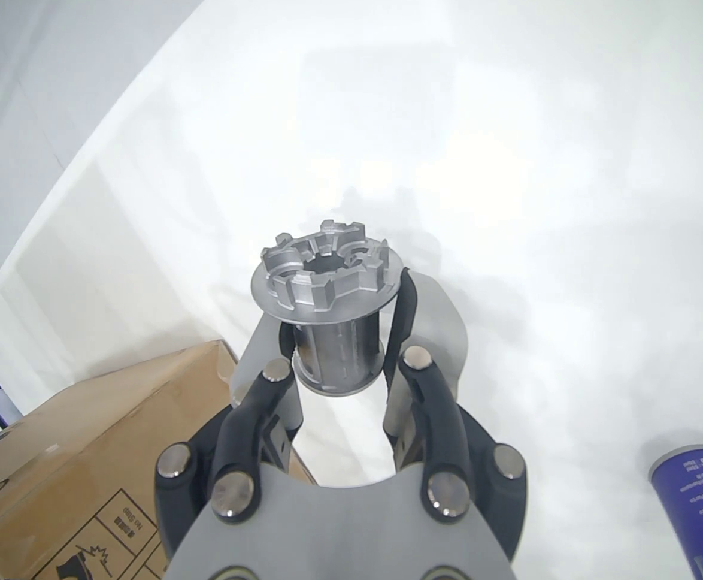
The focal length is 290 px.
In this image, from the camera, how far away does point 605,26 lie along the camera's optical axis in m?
0.086

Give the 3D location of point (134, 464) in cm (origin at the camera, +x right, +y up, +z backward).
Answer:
(-11.2, -9.1, -14.8)

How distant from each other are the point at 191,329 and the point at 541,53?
266mm

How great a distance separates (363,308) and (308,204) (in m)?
0.087

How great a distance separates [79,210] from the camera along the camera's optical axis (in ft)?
0.715

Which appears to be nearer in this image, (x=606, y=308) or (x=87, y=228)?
(x=606, y=308)

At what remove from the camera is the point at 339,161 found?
138 millimetres

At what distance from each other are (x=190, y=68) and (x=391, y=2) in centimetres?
10.6

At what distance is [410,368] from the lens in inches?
3.29

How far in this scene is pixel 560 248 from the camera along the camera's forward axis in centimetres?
12.3

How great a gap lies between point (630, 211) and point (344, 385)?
0.444ft

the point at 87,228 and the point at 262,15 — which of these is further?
the point at 87,228

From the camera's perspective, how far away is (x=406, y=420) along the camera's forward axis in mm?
84

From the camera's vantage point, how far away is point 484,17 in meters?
0.097

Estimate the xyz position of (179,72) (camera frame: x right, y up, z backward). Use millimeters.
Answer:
(-91, 114, -144)

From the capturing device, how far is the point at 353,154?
135 mm

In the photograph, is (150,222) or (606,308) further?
(150,222)
